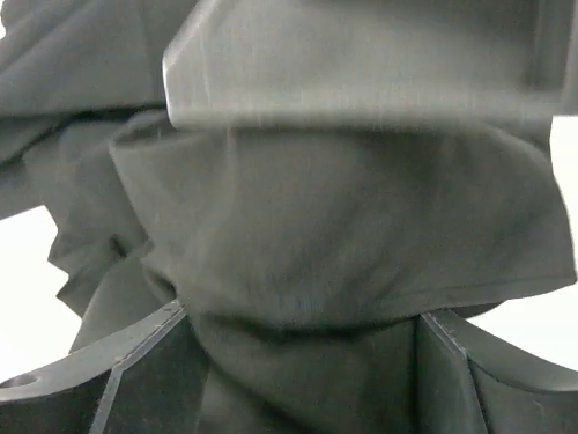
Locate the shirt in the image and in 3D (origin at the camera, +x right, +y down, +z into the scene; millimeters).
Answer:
(342, 227), at (14, 3, 113)

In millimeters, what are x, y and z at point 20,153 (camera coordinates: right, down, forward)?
(-173, -41, 306)

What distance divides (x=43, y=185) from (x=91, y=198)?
1.65 inches

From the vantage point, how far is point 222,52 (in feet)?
0.307

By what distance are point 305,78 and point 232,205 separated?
4.2 cm

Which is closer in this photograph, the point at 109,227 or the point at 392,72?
the point at 392,72

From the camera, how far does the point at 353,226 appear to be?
0.373ft

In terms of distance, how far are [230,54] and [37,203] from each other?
0.904 feet

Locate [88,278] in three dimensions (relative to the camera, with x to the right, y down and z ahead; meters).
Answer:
(-0.119, 0.037, 0.276)

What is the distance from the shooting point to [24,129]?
292 mm

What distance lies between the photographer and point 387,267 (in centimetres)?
11.5

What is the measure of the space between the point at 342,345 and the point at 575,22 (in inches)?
3.38

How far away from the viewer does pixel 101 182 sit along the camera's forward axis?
278 mm

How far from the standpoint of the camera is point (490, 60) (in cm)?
7.5

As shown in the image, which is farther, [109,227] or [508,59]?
[109,227]

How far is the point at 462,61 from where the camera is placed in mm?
77

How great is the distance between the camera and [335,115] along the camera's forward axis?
88 mm

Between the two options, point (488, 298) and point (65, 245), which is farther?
point (65, 245)
